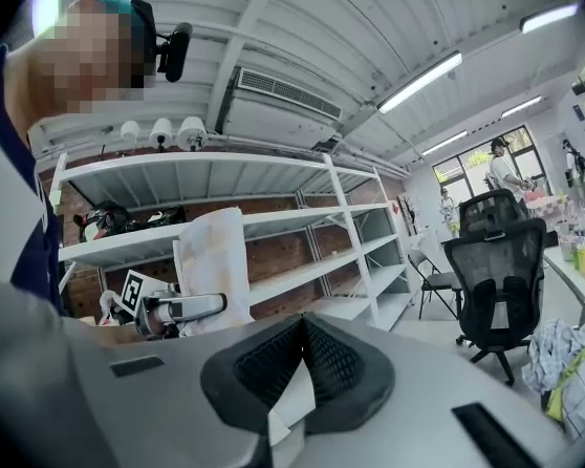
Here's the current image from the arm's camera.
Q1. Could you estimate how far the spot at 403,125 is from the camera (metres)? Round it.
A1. 2.22 metres.

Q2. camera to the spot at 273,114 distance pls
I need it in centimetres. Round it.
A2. 137 centimetres.

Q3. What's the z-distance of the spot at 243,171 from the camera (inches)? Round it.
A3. 43 inches.

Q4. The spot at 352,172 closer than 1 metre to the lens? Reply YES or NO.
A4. NO.

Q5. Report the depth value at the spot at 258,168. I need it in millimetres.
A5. 1121 millimetres.

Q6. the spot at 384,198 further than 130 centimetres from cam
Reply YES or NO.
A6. YES.

